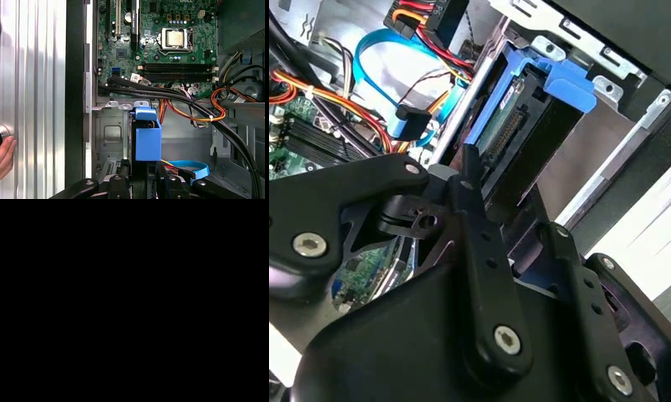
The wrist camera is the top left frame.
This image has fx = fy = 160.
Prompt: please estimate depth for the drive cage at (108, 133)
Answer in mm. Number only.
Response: 340

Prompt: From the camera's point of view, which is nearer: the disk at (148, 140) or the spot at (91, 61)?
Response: disk at (148, 140)

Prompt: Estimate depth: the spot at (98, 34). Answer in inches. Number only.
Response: 13.0

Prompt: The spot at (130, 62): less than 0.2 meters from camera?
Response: no

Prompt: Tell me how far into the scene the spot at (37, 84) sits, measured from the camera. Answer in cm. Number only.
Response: 34.1

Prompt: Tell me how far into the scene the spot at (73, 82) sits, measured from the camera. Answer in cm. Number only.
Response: 17.2

